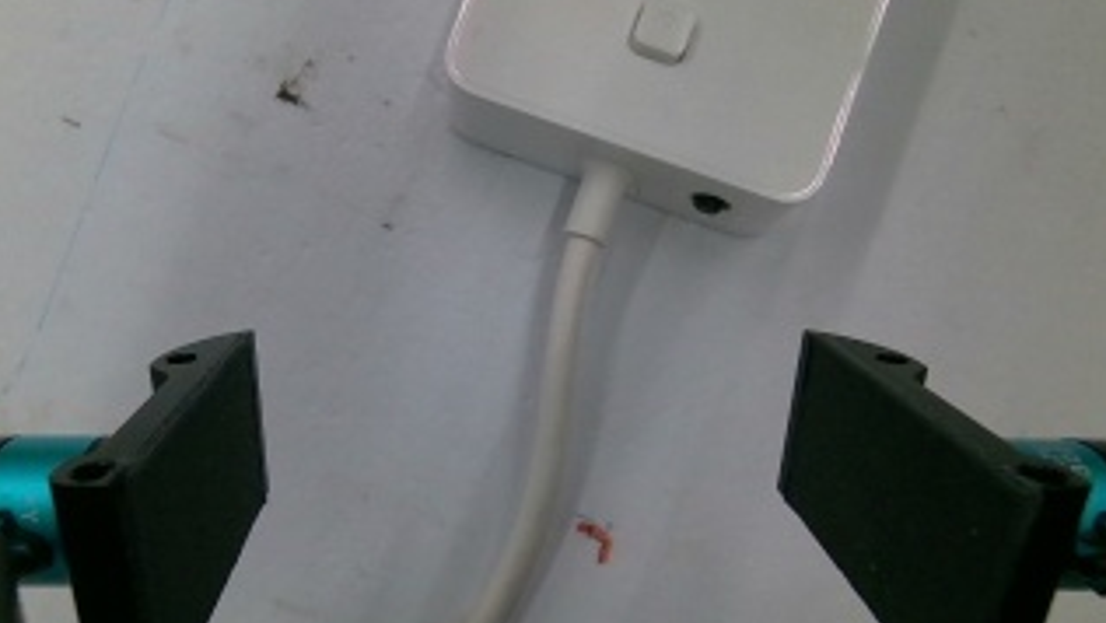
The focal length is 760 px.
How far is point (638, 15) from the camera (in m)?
0.16
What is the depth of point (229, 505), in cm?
9.7
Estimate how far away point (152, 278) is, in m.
0.19
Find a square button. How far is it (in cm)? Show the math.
Pixel: (663, 33)
Opposite edges: (654, 57), (673, 0)
Size in the image = √((673 − 654)² + (57 − 0)²) = 60 px
True size ≈ 1.3 cm
Depth = focal length × true size / size in the image = 760 × 1.3 / 60 = 16.5 cm
